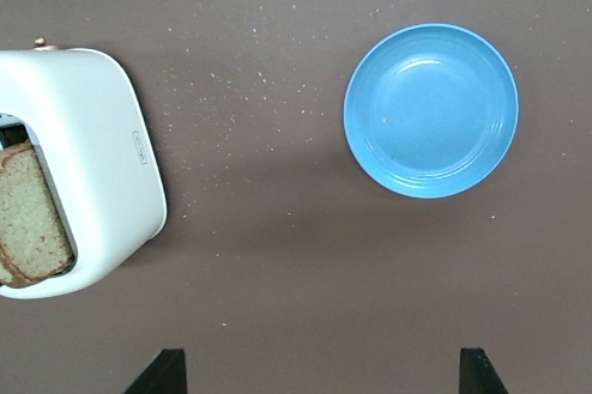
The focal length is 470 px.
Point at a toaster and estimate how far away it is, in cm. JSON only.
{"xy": [66, 101], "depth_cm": 39.7}
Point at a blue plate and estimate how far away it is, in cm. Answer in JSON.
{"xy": [430, 99], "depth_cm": 53.8}
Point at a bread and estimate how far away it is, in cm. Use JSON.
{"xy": [18, 244], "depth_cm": 35.8}
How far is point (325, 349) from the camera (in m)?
0.632
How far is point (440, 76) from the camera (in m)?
0.529
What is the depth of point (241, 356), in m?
0.632
